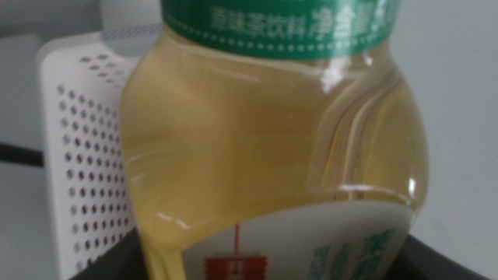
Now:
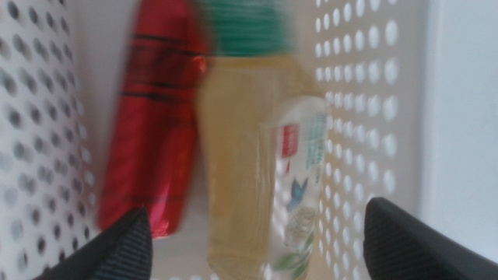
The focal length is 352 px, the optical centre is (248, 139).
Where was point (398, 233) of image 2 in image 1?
on the gripper
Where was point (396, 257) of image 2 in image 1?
on the gripper
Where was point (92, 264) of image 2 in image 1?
on the gripper
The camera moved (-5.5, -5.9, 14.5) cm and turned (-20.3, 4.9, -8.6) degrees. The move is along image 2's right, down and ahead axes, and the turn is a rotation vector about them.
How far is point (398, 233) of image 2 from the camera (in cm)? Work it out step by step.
Match in image 1: it moves with the camera, so can't triangulate
Depth by eye ≈ 9.6 cm
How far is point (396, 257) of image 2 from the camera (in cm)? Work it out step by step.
Match in image 1: it moves with the camera, so can't triangulate
Depth by eye ≈ 9.8 cm
